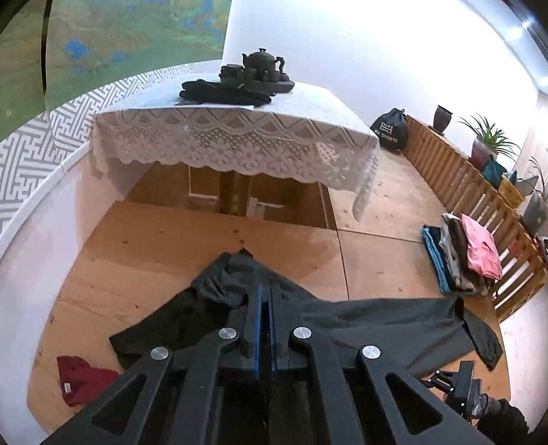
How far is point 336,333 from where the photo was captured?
0.356 metres

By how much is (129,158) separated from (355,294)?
2.090 ft

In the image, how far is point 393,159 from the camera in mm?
1152

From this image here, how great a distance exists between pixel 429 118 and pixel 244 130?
1909 mm

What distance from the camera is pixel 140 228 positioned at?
49.5 centimetres

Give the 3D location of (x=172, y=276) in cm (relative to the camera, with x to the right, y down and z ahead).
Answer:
(-21.2, 11.3, 41.9)

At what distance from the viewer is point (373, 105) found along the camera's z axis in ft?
4.803

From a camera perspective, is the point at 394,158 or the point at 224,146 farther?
the point at 394,158

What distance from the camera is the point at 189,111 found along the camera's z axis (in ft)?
1.266

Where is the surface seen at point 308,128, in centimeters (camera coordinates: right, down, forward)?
(6.9, -18.7, 40.7)

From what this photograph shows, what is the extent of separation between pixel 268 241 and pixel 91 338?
1.521 feet

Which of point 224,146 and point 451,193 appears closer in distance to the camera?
point 224,146

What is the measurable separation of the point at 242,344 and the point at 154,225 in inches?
20.91

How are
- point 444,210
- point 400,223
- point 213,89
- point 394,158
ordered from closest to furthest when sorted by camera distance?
point 213,89, point 400,223, point 444,210, point 394,158

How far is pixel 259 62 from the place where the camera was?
0.526m

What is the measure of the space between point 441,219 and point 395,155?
2.488 ft

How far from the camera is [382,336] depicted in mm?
359

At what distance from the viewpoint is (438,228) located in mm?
617

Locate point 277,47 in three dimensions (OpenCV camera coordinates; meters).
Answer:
(0.043, -1.253, 1.220)

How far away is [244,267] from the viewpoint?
42.7 centimetres

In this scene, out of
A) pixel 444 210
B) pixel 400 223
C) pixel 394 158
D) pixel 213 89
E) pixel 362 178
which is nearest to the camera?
pixel 213 89

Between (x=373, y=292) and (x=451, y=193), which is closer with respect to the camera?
(x=373, y=292)

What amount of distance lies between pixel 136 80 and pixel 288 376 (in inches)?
30.91
